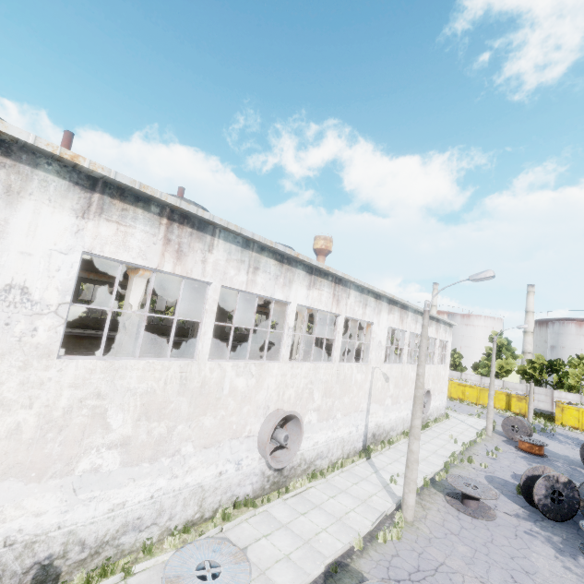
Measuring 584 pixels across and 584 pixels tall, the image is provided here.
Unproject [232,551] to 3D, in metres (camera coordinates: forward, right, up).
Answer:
(7.82, -1.57, -6.88)

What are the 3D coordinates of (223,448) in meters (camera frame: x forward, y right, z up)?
(10.49, -2.43, -5.59)

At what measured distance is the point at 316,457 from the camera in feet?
48.2

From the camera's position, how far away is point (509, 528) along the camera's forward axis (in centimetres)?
1242

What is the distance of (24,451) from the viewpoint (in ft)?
21.4

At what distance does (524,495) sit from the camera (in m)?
14.4

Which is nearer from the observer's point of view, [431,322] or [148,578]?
[148,578]

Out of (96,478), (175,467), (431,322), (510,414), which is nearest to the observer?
(96,478)

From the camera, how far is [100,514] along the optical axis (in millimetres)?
7664

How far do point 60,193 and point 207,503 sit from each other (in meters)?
10.3

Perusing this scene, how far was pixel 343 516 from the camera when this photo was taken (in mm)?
11525

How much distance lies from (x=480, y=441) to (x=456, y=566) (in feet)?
58.3

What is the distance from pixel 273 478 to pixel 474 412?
33.9 metres

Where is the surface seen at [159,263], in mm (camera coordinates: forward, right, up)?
(8605, -3875, 830)

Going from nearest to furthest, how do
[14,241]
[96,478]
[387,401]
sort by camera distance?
[14,241] < [96,478] < [387,401]

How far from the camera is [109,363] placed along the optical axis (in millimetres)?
7719

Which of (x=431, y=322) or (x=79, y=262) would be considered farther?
(x=431, y=322)

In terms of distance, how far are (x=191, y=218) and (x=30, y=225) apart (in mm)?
3919

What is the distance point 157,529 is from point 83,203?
31.0 ft

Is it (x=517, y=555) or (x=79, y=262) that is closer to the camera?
(x=79, y=262)

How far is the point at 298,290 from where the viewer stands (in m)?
13.3

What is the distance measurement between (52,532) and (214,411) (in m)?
4.66

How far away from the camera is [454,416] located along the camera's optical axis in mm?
32408
